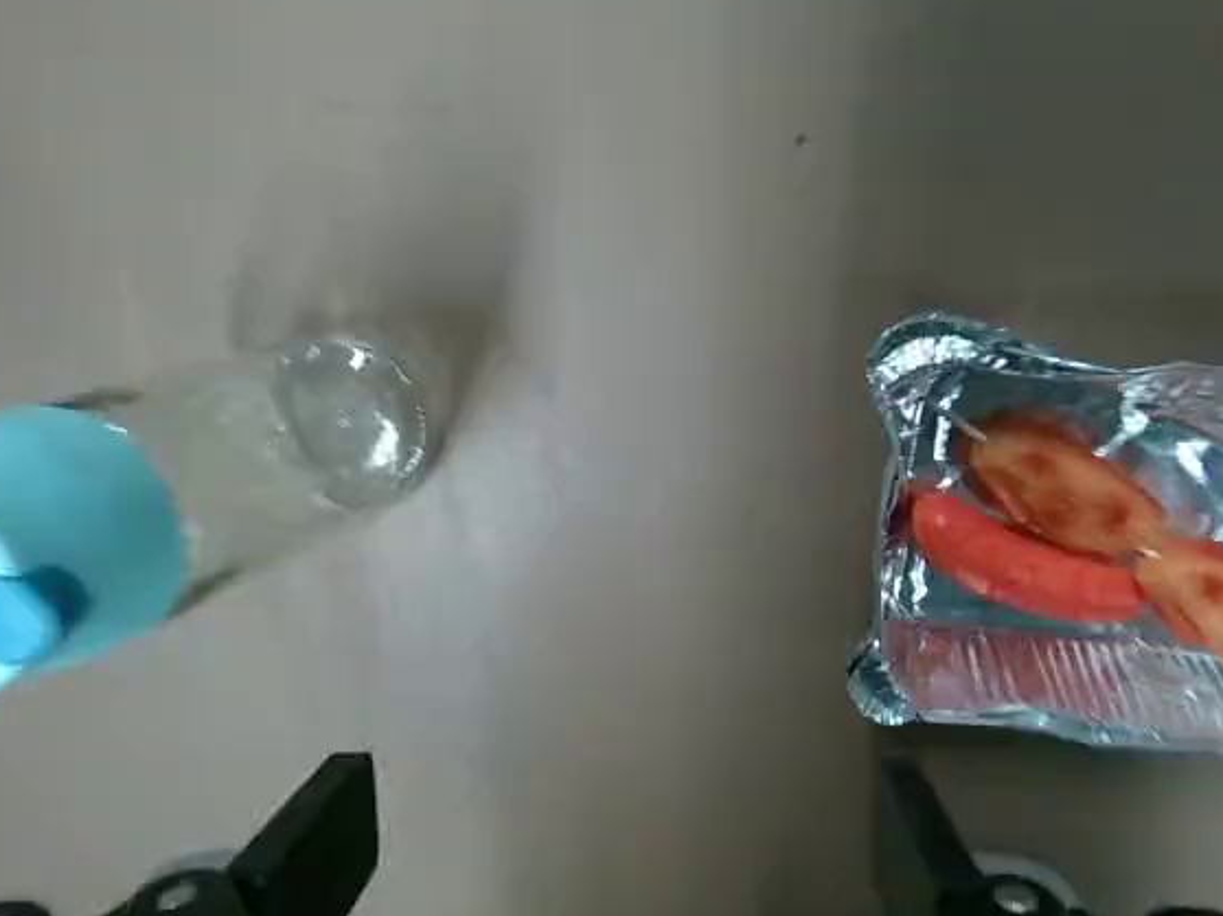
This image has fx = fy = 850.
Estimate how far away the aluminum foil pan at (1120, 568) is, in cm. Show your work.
Physical span ~ 16.0 cm
Opposite edges: (1098, 744), (1145, 370)
Span in the image = sqrt((1145 - 1098)**2 + (744 - 370)**2) = 377 px
Distance from the camera = focal length * physical span / span in the image = 850 * 16.0 / 377 = 36.1 cm
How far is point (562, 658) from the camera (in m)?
0.40
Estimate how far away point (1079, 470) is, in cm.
34.2
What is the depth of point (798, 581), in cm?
37.9
